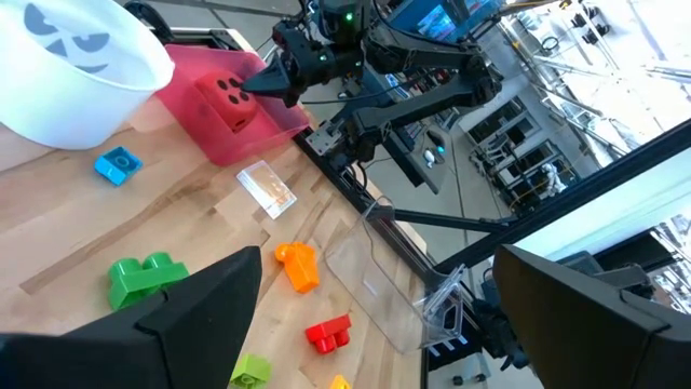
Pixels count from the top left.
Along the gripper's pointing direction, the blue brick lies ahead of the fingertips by 27.5 centimetres.
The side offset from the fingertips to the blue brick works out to 26.4 centimetres to the left.
